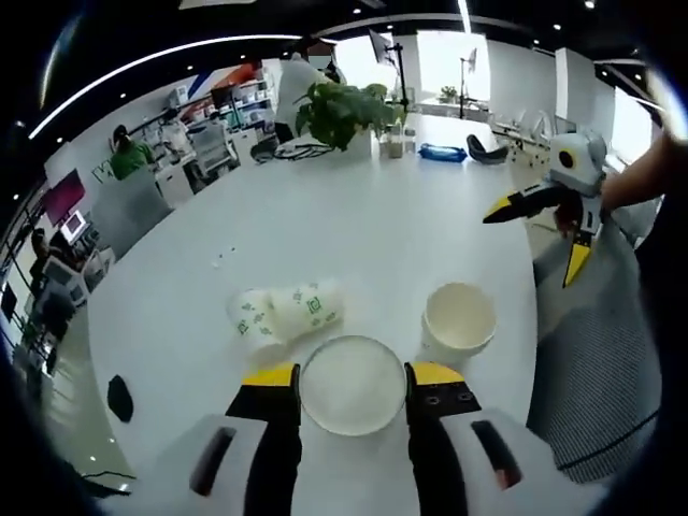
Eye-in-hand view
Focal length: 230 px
How far away from the viewer does the spot at x=287, y=153 sit?
=> 993 millimeters
How far apart, point to point, are the held cup at x=352, y=384 and the spot at x=313, y=144?
=> 1146 millimeters
Compare the held cup at x=352, y=384 with the spot at x=355, y=235: which one is closer to the camera?
=> The held cup at x=352, y=384
Please report the distance between the lens and the spot at x=450, y=112.
=> 2655 millimeters
The spot at x=514, y=177 closer than the spot at x=313, y=144? (yes/no)
=> No
Estimate how far from the lens the spot at x=288, y=80 is.
=> 1139 millimeters
